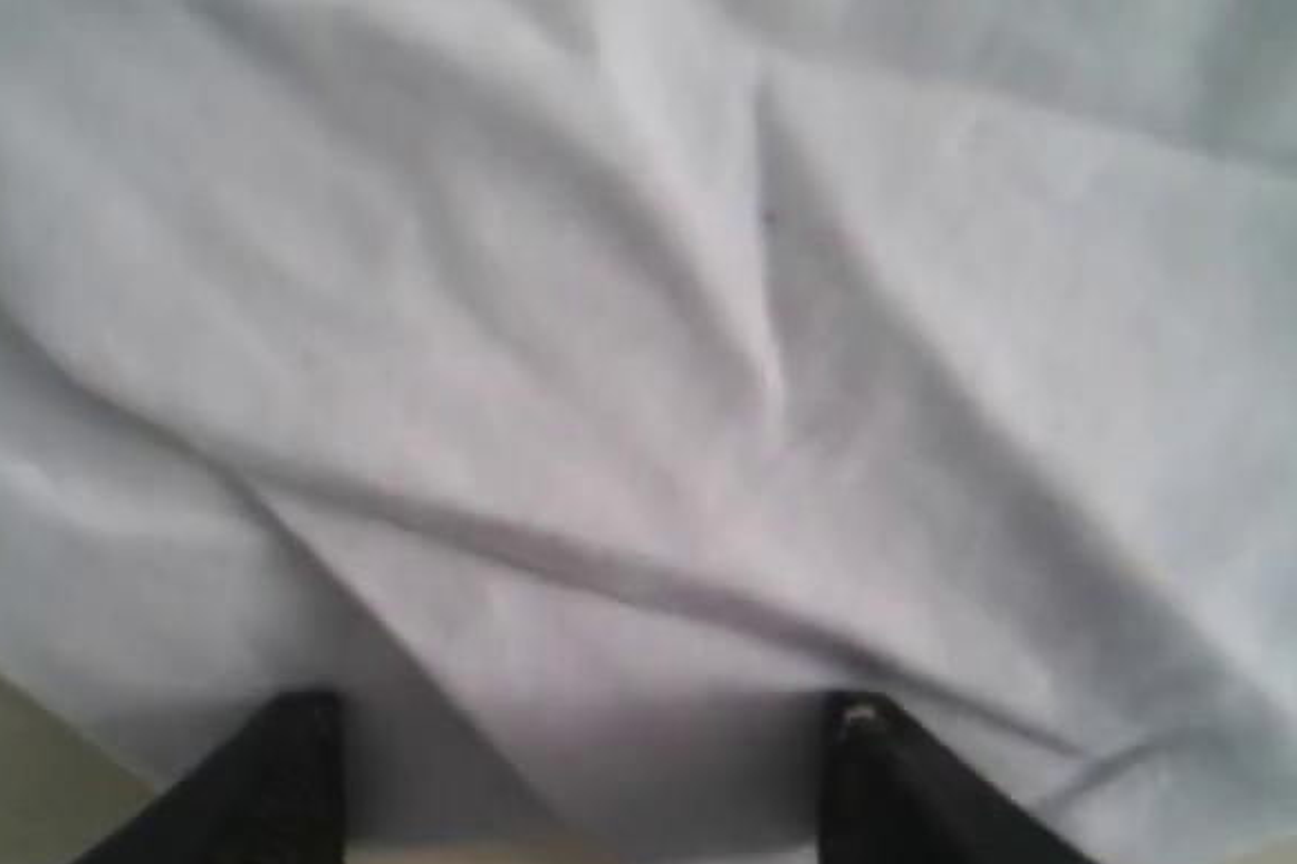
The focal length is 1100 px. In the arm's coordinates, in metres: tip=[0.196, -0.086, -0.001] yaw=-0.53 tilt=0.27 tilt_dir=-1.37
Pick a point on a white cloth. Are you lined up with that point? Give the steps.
White cloth: pixel (650, 398)
Spot straight below the gripper: (583, 733)
Offset right in the image ≈ 0.007 m
Offset up in the image ≈ 0.039 m
Image right, in the arm's axes = (cos(yaw), sin(yaw)) = (cos(-0.53), sin(-0.53)) = (0.863, -0.506)
Image up, in the arm's axes = (-sin(yaw), cos(yaw)) = (0.506, 0.863)
Move = offset right · image right + offset up · image up = 0.007 · (0.863, -0.506) + 0.039 · (0.506, 0.863) = (0.026, 0.030) m
New position = tip + move = (0.196, -0.086) + (0.026, 0.030) = (0.222, -0.056) m
Length of the move = √(0.026² + 0.030²) = 0.040 m
Lined up (within 0.02 m)? 0.040 ≥ 0.02, so no
